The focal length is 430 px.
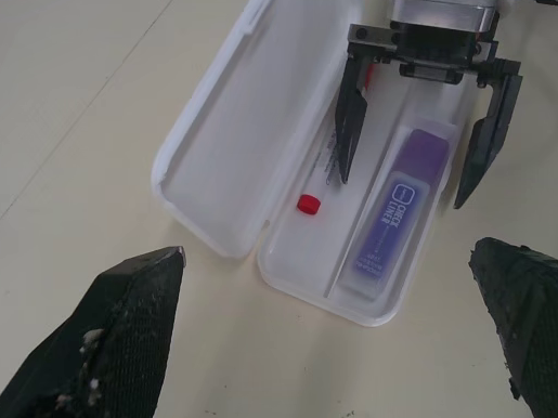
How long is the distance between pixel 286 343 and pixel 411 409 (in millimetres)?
75

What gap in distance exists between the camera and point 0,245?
0.920 ft

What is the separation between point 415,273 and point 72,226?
0.22m

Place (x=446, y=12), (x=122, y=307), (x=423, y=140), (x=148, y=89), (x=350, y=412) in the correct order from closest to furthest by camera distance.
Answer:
(x=122, y=307), (x=446, y=12), (x=350, y=412), (x=423, y=140), (x=148, y=89)

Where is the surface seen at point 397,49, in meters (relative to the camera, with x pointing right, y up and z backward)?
(0.061, 0.083, -0.222)

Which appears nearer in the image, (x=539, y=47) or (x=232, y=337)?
(x=232, y=337)

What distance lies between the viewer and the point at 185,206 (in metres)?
0.19

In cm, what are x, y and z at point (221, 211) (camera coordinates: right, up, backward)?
(-2.9, -0.2, -21.9)

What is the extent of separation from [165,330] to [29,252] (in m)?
0.23

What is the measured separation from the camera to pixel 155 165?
176mm

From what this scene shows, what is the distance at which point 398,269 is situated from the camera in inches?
9.65

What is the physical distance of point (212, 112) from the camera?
0.650 feet

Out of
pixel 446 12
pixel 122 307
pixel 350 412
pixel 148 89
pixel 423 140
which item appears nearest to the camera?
pixel 122 307

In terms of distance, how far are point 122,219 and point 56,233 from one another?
0.145ft

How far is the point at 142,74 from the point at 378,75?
0.560 ft

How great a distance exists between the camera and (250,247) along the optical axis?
245 millimetres

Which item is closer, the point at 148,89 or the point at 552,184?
the point at 552,184

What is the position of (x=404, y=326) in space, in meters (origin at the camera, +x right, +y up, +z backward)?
(0.071, -0.066, -0.235)

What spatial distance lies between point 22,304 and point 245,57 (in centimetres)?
20.1

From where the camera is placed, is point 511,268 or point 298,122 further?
point 298,122

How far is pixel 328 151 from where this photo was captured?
10.57 inches

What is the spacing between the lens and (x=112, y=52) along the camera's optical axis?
32.9 centimetres

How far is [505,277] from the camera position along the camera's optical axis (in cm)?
8.4
